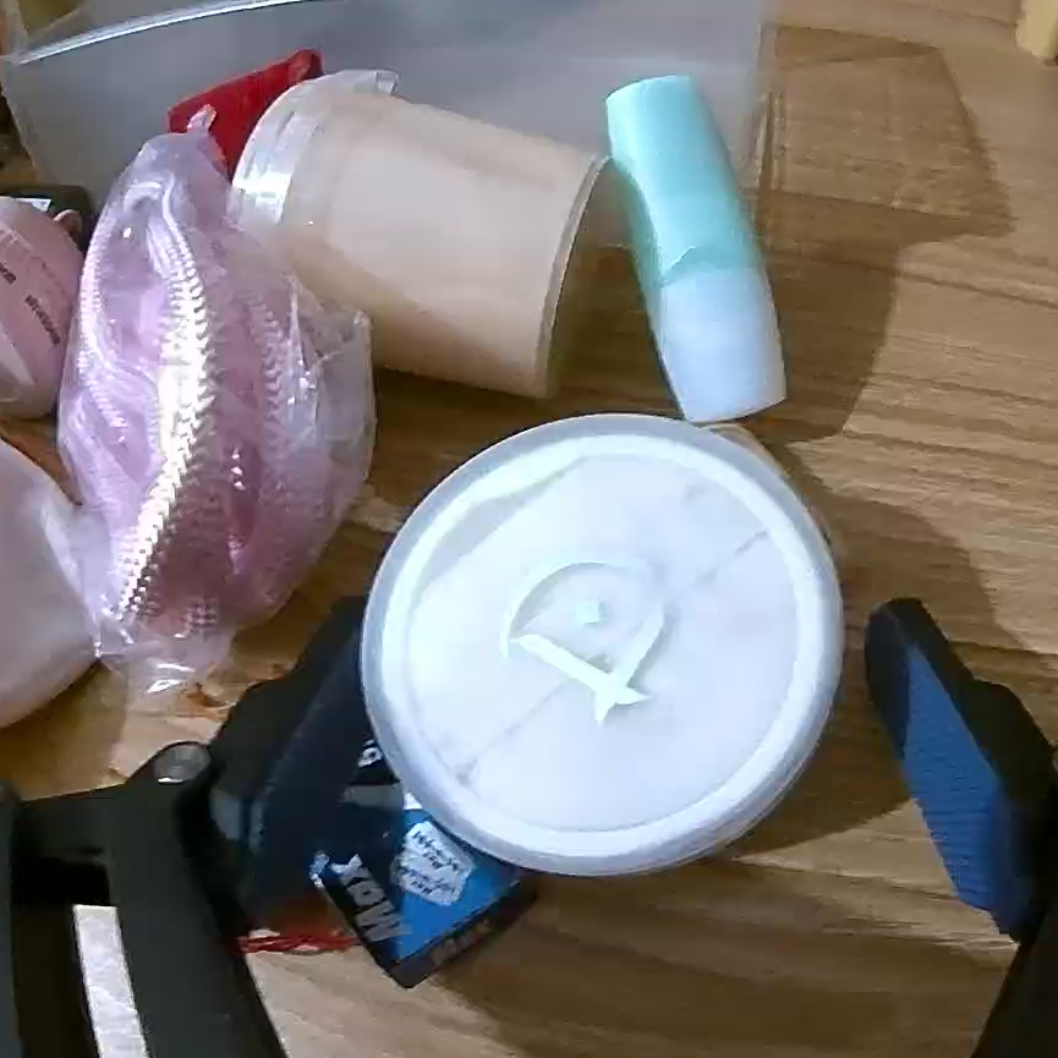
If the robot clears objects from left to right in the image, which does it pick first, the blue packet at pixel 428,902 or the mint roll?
the blue packet

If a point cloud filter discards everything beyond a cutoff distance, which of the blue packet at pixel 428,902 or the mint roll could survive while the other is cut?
the blue packet

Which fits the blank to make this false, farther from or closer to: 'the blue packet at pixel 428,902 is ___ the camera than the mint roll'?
farther from

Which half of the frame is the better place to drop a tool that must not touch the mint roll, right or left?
left

